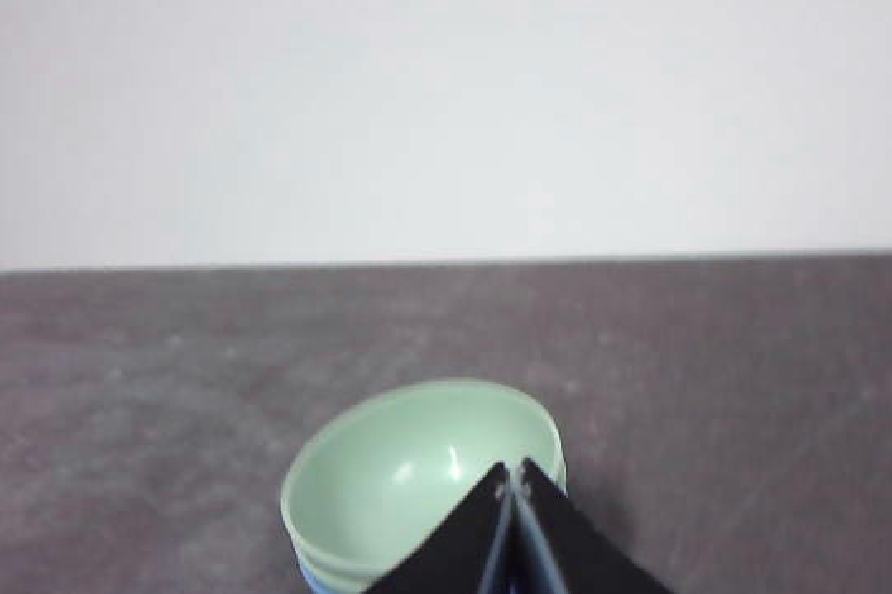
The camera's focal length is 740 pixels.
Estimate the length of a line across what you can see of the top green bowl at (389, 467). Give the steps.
Actual size ≈ 13.5 cm
Opposite edges: (288, 529), (541, 407)
Size in pixels = sqrt((541 - 288)^2 + (529 - 407)^2) = 281 px
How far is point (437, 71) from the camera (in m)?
0.755
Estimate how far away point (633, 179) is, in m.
0.768
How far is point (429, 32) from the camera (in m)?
0.738
